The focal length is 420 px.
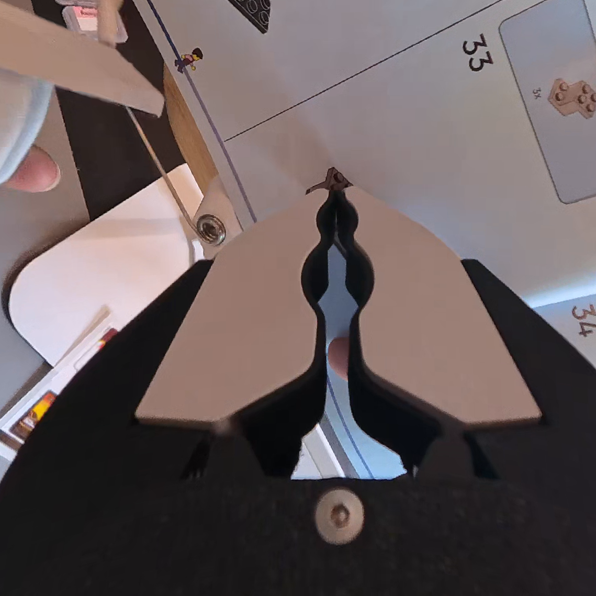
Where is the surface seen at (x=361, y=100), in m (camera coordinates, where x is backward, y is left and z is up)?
(-0.115, -0.019, 0.060)

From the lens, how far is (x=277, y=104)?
127 mm

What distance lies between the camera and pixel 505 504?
0.05 meters

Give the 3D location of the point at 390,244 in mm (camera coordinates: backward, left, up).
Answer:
(-99, -23, 14)

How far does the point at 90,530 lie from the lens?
5.7 centimetres

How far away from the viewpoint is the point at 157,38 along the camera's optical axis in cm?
13.3

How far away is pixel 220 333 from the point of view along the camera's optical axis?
0.08 m

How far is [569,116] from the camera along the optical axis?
0.09 m

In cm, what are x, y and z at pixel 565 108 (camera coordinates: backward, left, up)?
(-9.5, -7.0, 5.0)

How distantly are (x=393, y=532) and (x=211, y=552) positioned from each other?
20 mm

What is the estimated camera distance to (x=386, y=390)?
0.233 feet

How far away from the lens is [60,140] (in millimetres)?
261

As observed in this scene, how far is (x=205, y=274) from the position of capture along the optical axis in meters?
0.10
